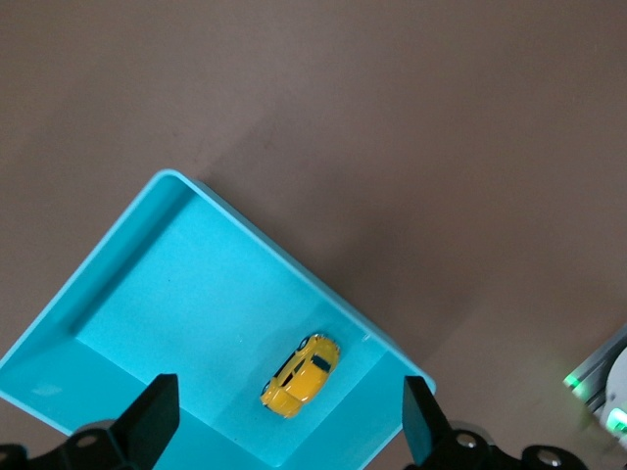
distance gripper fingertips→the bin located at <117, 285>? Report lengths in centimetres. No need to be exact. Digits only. 30
